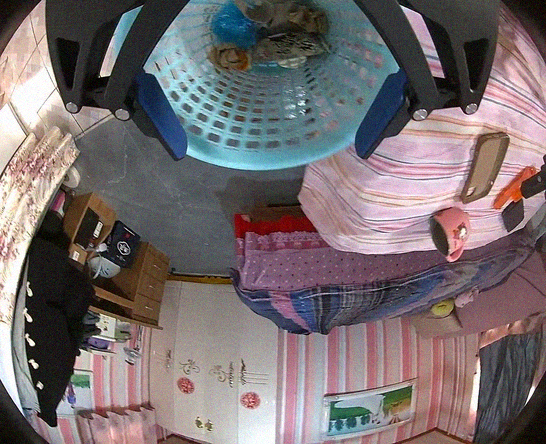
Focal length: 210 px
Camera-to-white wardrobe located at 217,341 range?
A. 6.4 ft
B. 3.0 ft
A
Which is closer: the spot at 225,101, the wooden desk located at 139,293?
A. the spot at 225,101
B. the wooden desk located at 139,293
A
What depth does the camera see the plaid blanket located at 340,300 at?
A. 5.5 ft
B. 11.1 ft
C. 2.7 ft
C
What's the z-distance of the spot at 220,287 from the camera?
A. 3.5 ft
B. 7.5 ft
B
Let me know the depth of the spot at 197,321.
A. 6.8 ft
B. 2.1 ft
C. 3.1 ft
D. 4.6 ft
A
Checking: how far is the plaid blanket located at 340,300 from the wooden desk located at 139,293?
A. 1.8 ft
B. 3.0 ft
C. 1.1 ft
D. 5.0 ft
D
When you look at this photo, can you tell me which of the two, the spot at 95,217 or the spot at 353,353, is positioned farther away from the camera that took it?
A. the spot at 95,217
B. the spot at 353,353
B
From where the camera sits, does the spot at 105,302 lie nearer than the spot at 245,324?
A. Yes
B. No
A
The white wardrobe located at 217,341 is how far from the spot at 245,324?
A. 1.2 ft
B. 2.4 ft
A
